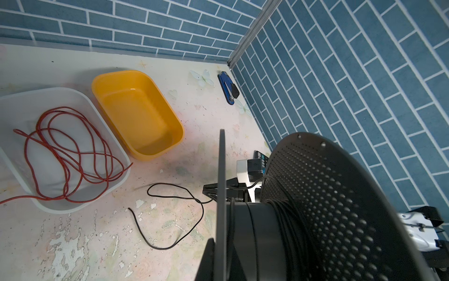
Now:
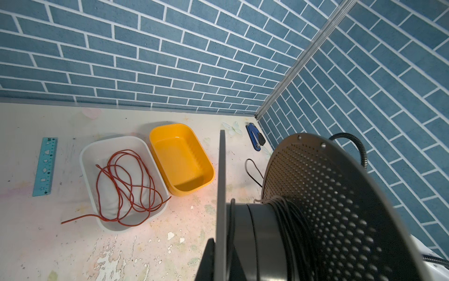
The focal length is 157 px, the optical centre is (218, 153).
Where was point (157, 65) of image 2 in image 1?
out of view
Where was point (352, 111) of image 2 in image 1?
[329, 58]
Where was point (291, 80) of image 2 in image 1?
[269, 16]
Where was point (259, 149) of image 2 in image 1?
[232, 102]
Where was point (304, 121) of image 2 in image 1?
[280, 70]
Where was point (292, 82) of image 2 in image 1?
[270, 19]
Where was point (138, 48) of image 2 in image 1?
out of view
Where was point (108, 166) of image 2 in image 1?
[37, 131]
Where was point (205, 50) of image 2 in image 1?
out of view
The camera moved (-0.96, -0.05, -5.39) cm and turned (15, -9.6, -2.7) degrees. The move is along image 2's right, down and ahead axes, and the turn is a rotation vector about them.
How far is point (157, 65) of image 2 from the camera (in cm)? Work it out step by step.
In image 1: out of view, so can't triangulate
Depth by eye ≈ 55.2 cm
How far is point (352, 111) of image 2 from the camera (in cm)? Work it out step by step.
In image 1: (329, 58)
Lens distortion: small, but non-square pixels can throw off triangulation
Depth by eye ≈ 62.5 cm
